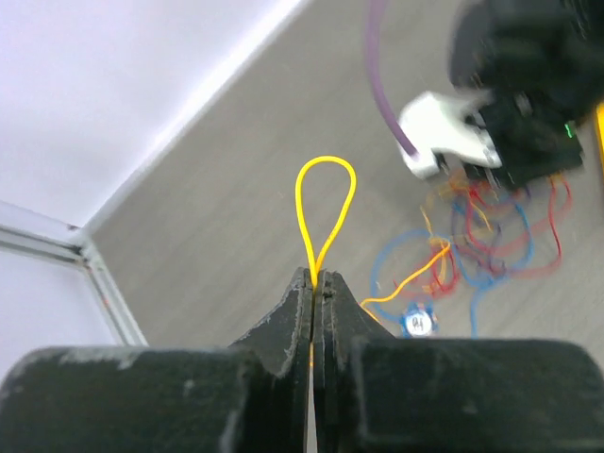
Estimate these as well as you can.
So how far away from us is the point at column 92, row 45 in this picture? About 55.3 centimetres.
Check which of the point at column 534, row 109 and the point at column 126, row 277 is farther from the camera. The point at column 126, row 277.
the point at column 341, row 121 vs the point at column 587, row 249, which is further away The point at column 341, row 121.
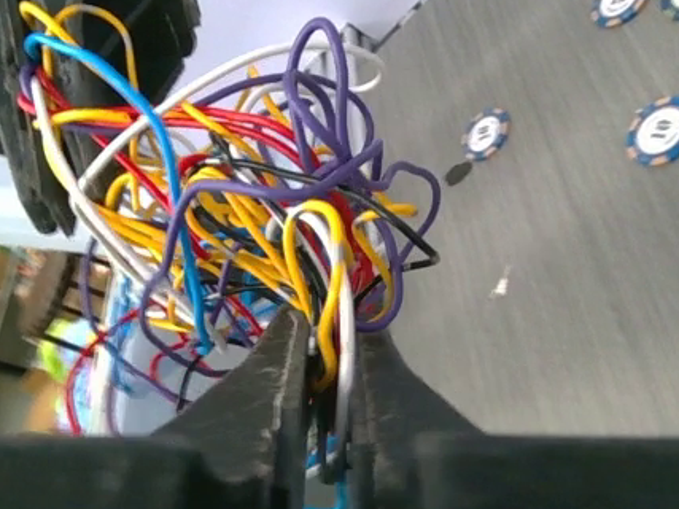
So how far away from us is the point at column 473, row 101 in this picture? About 50.8 centimetres.
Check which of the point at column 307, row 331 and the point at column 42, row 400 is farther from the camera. The point at column 42, row 400.
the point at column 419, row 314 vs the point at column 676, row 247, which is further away The point at column 419, row 314.
